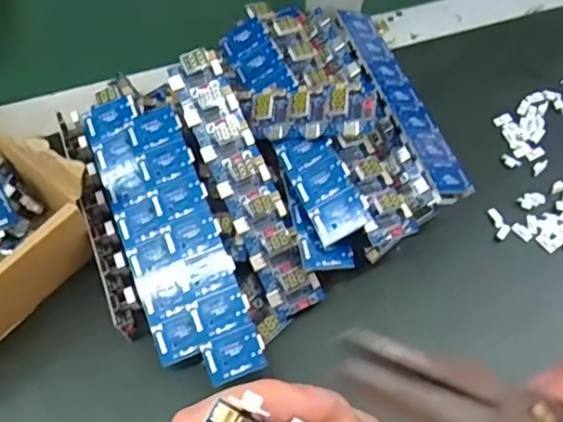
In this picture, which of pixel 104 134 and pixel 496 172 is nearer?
pixel 104 134

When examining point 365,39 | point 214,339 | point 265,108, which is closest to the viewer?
point 214,339

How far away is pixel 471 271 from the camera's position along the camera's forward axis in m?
0.343

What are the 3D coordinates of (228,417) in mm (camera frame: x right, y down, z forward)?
(-13, 51, 143)

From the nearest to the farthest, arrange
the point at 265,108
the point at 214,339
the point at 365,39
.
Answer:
1. the point at 214,339
2. the point at 265,108
3. the point at 365,39

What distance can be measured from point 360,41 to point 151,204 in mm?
168

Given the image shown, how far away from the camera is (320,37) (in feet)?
1.201

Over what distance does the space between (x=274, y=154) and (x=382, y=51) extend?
0.351 feet

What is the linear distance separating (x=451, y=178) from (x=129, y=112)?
18.3 cm

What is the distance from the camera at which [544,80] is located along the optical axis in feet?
1.335

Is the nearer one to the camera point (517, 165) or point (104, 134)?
point (104, 134)

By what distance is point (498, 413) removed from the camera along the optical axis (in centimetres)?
15.0

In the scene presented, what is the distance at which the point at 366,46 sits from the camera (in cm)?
36.5

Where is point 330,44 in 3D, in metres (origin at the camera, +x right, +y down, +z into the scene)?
(0.031, -0.104, 0.364)

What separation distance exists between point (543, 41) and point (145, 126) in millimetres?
300

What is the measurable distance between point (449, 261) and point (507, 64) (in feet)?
0.550

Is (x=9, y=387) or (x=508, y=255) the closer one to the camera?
(x=9, y=387)

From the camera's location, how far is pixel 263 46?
0.346m

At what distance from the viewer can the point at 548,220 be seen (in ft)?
1.150

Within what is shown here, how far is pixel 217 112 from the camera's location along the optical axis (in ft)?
1.041

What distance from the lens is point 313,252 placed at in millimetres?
303

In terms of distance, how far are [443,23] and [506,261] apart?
0.644 feet

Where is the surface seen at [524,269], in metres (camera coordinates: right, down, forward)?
(0.143, 0.034, 0.341)
